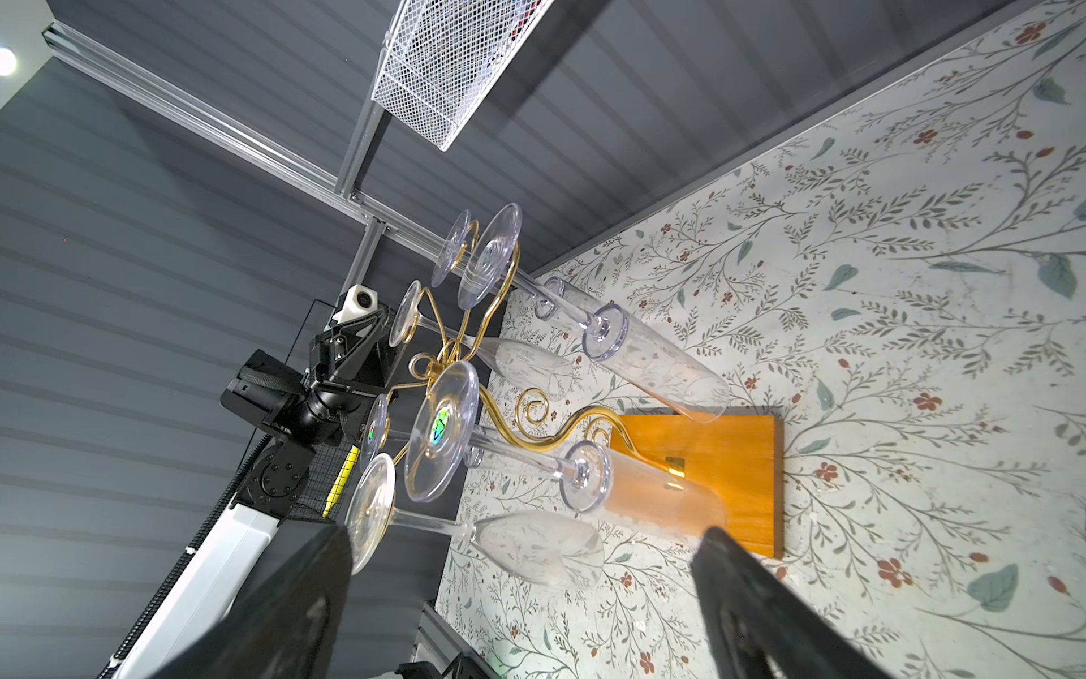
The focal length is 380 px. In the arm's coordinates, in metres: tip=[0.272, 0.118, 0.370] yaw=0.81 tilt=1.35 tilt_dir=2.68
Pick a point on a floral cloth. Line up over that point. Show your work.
Floral cloth: pixel (865, 274)
Where the gripper would land: (934, 639)
Error right in the image ~ 0.102 m, ignoring height (the point only appears left of the landing spot because of the viewpoint)
Error up in the image ~ 0.257 m
Image right, in the arm's axes = (cos(yaw), sin(yaw)) = (cos(0.81), sin(0.81)) = (0.689, 0.724)
Image up, in the arm's axes = (-sin(yaw), cos(yaw)) = (-0.724, 0.689)
Move = error right * image right + error up * image up = 0.102 * (0.689, 0.724) + 0.257 * (-0.724, 0.689) = (-0.116, 0.251) m
New position = tip + move = (0.272, 0.118) + (-0.116, 0.251) = (0.156, 0.369) m
Distance to move = sqrt((-0.116)**2 + 0.251**2) = 0.277 m
Lined up before moving (within 0.02 m)? 0.277 >= 0.02, so no
